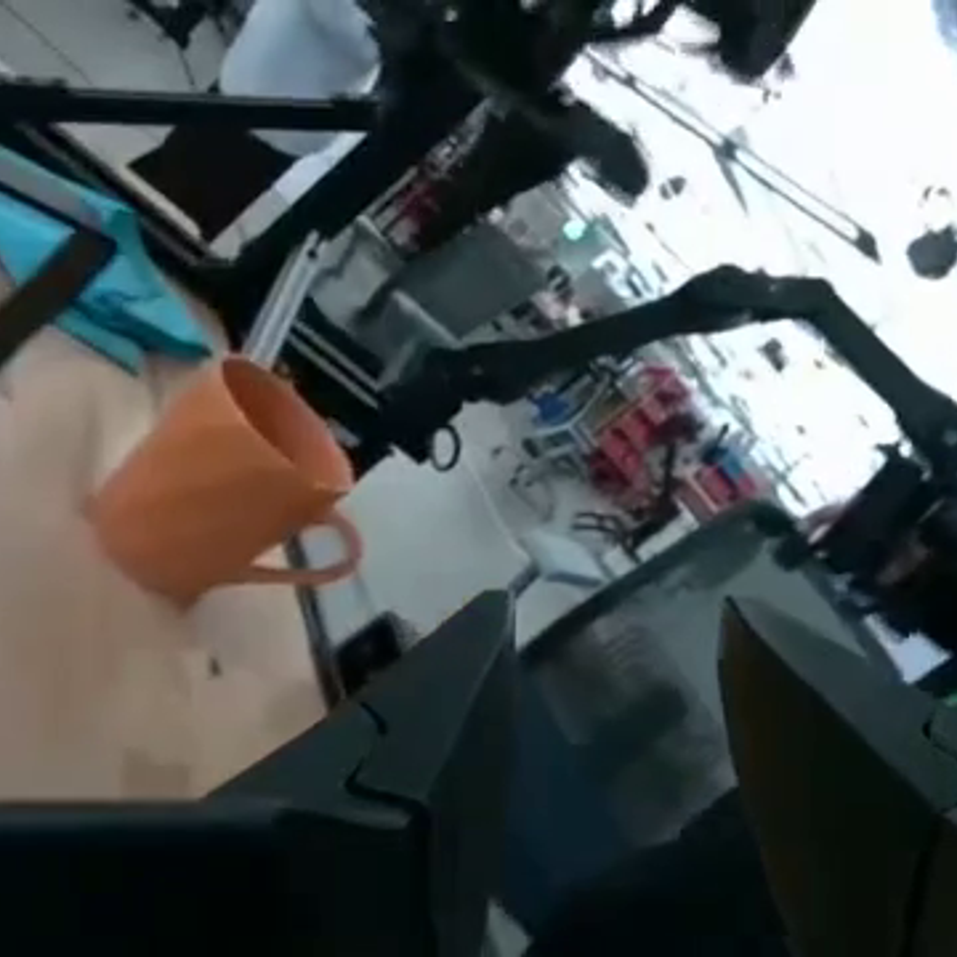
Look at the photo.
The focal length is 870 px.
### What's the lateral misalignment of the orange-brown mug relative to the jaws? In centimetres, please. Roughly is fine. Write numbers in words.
left: sixteen centimetres

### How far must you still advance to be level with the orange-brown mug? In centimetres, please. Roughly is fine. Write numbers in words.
twenty-seven centimetres

